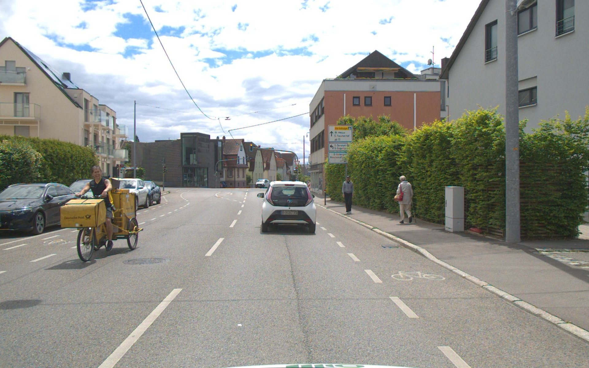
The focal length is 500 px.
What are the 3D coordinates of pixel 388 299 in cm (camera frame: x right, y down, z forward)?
(118, 150, 659)

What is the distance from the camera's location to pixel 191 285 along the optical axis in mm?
7319

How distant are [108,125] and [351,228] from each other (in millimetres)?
39763

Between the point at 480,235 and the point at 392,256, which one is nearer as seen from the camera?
the point at 392,256

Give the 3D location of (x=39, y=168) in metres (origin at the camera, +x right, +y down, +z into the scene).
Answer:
(-11.90, -0.54, 22.67)

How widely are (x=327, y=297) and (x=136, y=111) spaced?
41840 millimetres

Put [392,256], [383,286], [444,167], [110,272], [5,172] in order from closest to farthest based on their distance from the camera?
[383,286], [110,272], [392,256], [444,167], [5,172]

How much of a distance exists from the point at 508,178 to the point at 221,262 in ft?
22.1

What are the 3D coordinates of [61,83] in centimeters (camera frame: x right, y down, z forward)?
(-2341, -914, 4875)

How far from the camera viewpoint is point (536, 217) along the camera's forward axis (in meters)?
11.6

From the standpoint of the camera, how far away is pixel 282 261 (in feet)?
31.2

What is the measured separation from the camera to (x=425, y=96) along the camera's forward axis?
4754cm

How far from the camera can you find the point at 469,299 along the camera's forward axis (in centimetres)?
662

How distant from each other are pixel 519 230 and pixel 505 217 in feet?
1.98

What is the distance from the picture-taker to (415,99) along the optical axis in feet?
156

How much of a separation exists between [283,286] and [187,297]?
1423 mm

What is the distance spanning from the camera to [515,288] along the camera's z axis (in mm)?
7121

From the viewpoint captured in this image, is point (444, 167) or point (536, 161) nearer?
point (536, 161)

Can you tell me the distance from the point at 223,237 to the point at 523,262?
24.4 feet

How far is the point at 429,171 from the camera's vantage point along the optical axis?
55.1 feet

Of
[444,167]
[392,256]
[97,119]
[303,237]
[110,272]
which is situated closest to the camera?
[110,272]

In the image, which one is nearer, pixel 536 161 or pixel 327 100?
pixel 536 161

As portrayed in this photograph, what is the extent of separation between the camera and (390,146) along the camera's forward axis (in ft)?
65.4
